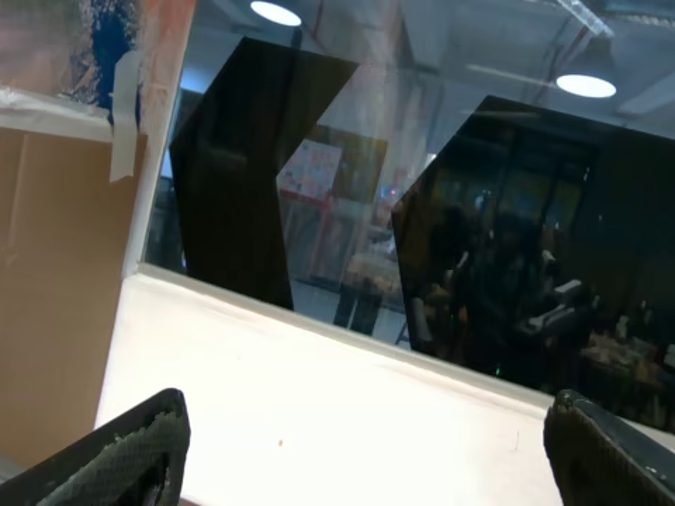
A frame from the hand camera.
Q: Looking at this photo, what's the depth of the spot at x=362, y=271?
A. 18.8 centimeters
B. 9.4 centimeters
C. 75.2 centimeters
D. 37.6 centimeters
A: C. 75.2 centimeters
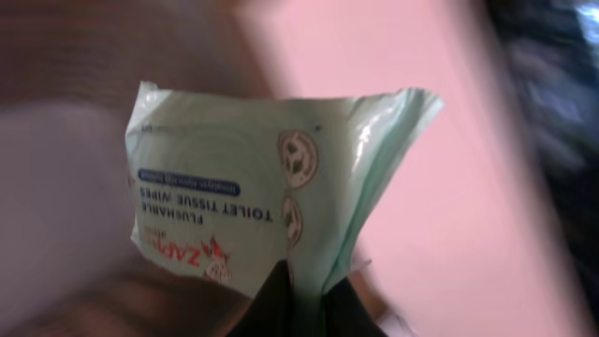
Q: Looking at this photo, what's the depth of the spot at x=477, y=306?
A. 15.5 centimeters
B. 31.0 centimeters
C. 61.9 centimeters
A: C. 61.9 centimeters
